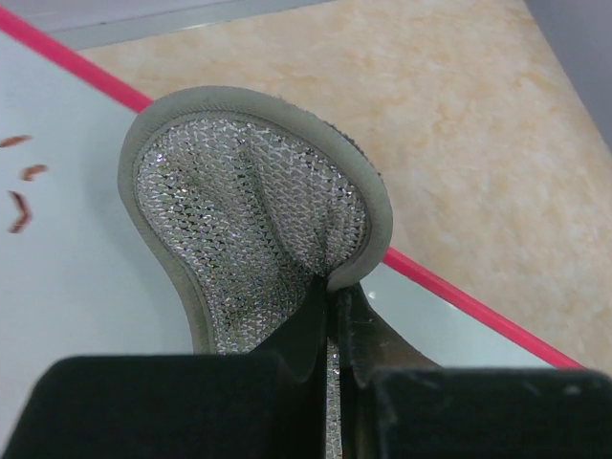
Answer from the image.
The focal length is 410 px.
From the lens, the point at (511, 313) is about 412 millimetres away.
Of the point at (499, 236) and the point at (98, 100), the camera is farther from the point at (499, 236).
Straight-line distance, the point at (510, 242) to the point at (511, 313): 77 millimetres.
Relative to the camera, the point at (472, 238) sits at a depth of 423 millimetres.
